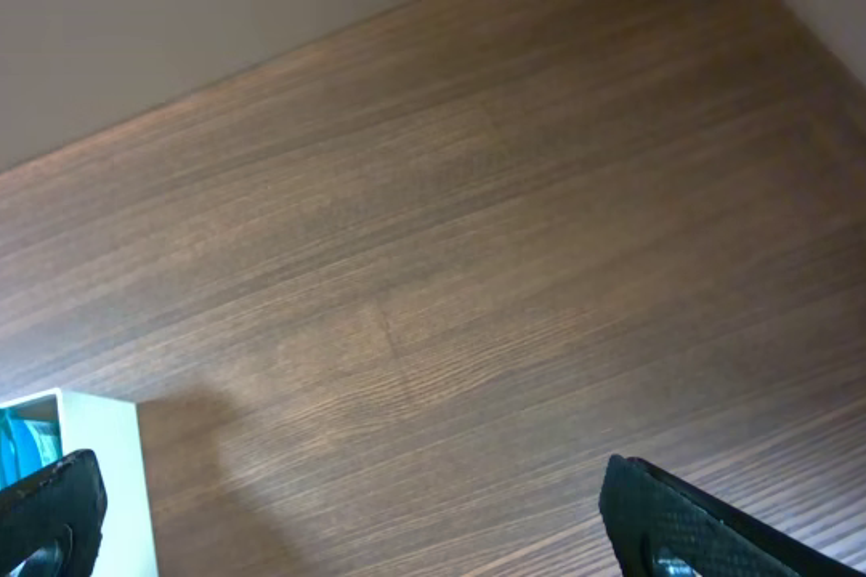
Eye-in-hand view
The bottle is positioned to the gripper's left.
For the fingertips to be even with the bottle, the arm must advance 0.17 m.
